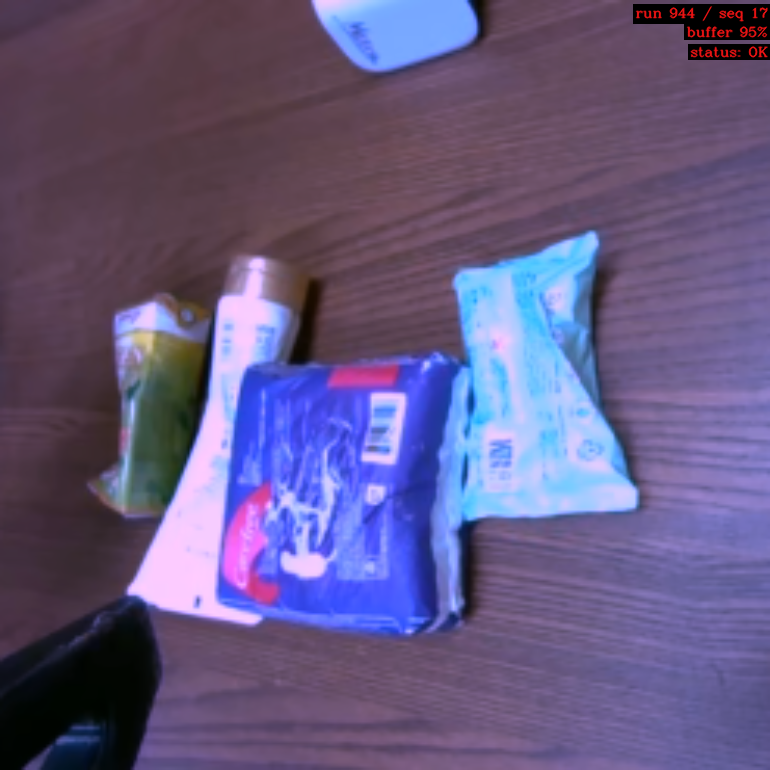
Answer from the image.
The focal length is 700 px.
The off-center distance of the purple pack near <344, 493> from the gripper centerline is 2.6 in to the left.
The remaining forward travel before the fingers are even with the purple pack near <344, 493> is 7.8 in.
